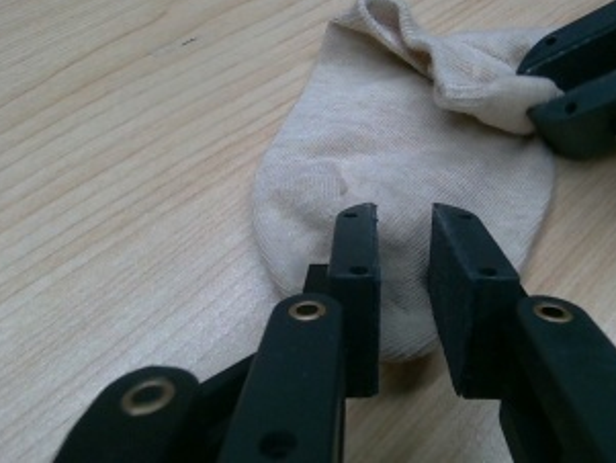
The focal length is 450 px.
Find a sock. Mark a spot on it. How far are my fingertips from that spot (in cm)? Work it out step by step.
Where the fingertips would meet: pixel (398, 246), depth ≈ 11.4 cm
Sock: pixel (408, 164), depth ≈ 11.3 cm
Ahead = object depth - fingertip depth = 11.3 - 11.4 = -0.1 cm
Right of the fingertips ≈ 0.3 cm
Down from the fingertips ≈ -2.1 cm
Straight-line distance = sqrt(ahead^2 + right^2 + down^2) = sqrt((-0.1)^2 + 0.3^2 + (-2.1)^2) = 2.1 cm
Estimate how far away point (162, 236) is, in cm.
11.9
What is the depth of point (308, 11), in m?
0.171
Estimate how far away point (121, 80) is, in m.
0.150
